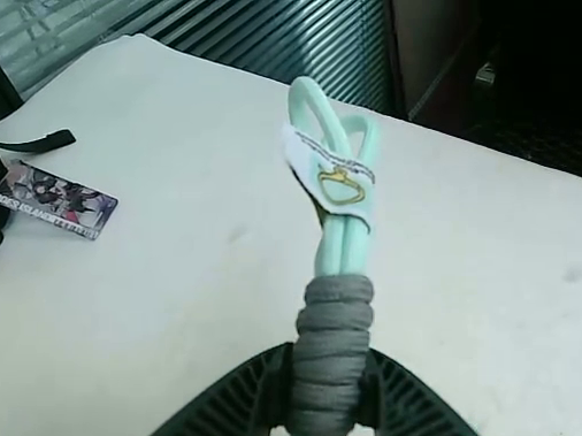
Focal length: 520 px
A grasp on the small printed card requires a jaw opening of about 40 millimetres.
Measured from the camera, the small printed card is 450 millimetres away.
